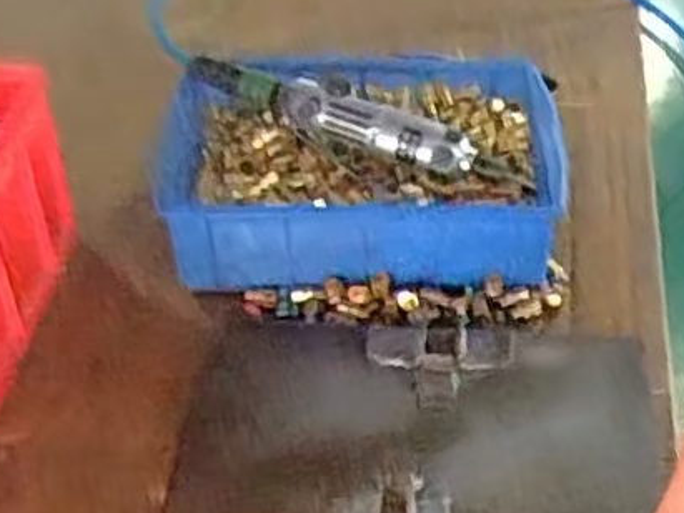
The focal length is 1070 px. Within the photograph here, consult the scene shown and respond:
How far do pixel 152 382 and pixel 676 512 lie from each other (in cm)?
43.3

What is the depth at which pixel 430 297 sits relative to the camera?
78.1 cm

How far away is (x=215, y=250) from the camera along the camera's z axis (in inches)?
30.63

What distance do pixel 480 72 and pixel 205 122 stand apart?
22.8cm

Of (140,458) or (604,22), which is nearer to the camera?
(140,458)

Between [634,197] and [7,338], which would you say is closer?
[7,338]

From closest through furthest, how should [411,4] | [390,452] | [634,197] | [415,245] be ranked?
1. [390,452]
2. [415,245]
3. [634,197]
4. [411,4]

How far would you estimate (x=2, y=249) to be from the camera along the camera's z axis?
72.5 cm

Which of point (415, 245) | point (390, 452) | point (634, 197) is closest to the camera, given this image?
point (390, 452)

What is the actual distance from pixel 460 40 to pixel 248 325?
1.762 feet

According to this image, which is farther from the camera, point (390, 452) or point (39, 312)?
point (39, 312)

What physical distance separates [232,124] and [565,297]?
0.296 m

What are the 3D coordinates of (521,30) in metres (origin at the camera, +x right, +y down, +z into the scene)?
(0.202, -0.253, 1.198)

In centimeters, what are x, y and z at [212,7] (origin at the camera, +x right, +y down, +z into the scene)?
(-13.1, -25.3, 111.7)

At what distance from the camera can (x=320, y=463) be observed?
2.213ft

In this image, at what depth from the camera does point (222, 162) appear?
86.5 centimetres

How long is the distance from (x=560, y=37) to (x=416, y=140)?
0.476 metres

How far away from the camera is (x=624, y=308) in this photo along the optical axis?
0.789 m

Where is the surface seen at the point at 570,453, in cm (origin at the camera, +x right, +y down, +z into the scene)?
(14.6, 12.7, 67.6)

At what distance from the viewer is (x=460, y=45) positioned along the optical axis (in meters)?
1.205

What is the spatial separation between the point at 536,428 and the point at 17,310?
0.358m

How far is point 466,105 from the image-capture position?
2.879ft

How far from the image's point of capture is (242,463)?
2.246ft
